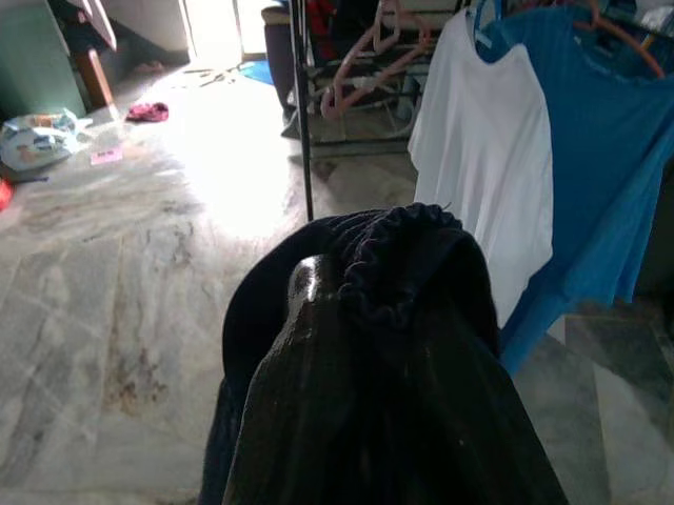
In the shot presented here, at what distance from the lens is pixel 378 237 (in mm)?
74

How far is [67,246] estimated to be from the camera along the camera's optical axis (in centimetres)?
129.8

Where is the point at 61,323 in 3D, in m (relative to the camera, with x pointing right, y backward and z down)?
(-0.698, -1.071, 0.179)

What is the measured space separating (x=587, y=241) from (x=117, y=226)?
1.309 metres

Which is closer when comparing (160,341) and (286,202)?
(160,341)

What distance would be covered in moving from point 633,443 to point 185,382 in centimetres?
94.4

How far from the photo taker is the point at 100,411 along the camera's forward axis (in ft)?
2.949

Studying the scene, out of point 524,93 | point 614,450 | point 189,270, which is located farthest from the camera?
point 189,270

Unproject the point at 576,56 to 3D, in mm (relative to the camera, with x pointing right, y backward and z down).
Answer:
(328, -597, -273)

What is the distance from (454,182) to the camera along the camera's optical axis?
672 millimetres

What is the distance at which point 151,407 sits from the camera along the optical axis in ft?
2.976

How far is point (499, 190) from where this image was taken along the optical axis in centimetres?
62.1

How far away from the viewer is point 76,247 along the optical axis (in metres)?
1.294

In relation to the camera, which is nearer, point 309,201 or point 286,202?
point 309,201

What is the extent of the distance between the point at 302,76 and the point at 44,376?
3.067 ft

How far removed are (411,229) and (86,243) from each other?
4.792ft

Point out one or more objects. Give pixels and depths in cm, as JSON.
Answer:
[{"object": "dark knitted garment", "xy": [410, 263], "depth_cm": 7.2}]

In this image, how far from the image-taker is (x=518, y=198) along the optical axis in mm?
575
